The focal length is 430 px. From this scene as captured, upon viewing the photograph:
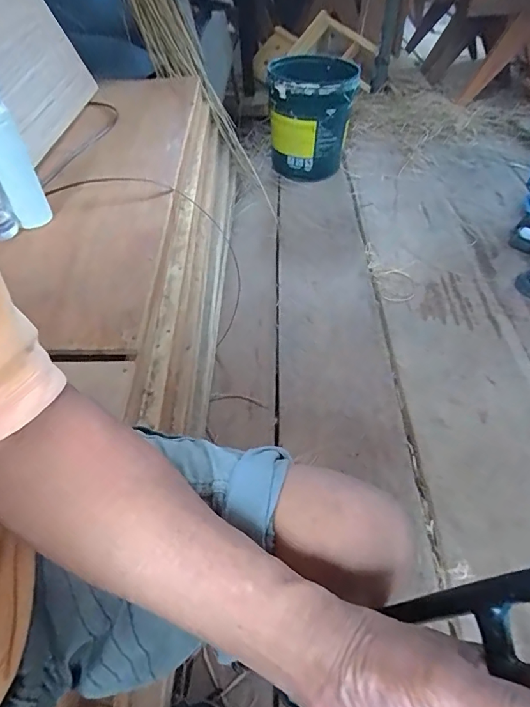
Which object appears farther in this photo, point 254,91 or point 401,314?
point 254,91

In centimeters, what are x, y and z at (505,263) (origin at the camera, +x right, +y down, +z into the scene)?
(66.6, -25.0, 118.5)

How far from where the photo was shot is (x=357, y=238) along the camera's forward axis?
1327 mm

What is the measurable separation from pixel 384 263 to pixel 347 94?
585mm

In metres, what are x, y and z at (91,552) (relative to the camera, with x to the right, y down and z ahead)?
(-0.096, 0.110, 0.236)

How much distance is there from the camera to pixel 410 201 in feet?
4.92

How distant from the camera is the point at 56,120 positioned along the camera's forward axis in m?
1.14

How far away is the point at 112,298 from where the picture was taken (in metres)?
0.68

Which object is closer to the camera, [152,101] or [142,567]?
[142,567]

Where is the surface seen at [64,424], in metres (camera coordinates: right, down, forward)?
(-0.119, 0.042, 0.253)

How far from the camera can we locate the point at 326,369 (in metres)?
0.95

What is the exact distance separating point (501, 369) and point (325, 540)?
2.752 ft

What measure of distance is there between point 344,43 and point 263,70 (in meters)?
0.59

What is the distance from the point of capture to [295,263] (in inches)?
48.66

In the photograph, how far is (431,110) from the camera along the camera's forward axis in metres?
1.86

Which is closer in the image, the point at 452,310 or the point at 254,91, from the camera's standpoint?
the point at 452,310

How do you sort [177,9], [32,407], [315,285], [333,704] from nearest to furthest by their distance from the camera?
[333,704] < [32,407] < [315,285] < [177,9]

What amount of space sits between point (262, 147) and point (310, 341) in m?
1.24

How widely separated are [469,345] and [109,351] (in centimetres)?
81.1

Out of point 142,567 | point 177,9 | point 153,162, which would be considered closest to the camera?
point 142,567

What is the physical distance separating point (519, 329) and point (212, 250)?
0.77m

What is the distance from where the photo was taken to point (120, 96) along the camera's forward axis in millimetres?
1211

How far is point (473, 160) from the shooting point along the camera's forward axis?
5.430 ft
